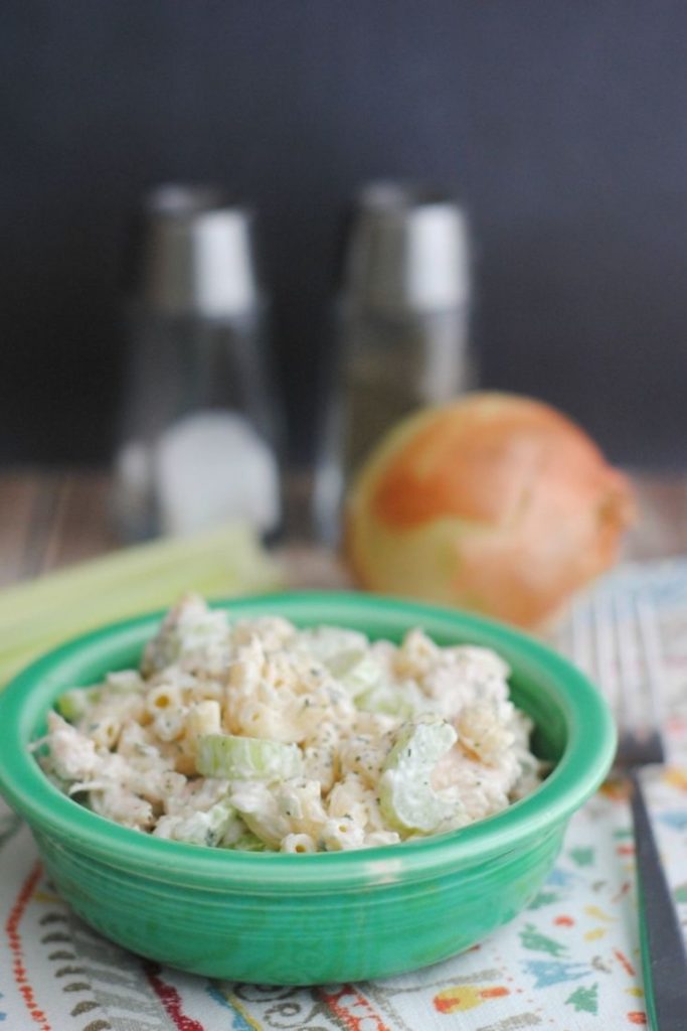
Q: Which is the far one, the yellow onion located at x=487, y=508 or the pasta salad located at x=292, y=735?
A: yellow onion
Q: Depth of the metal shaker cap located at x=195, y=253 from the viewer in mm? Roughly is fine.
A: 704
Q: How far back from the lens is the surface at x=457, y=58 in mm? Roughly is fine.
A: 761
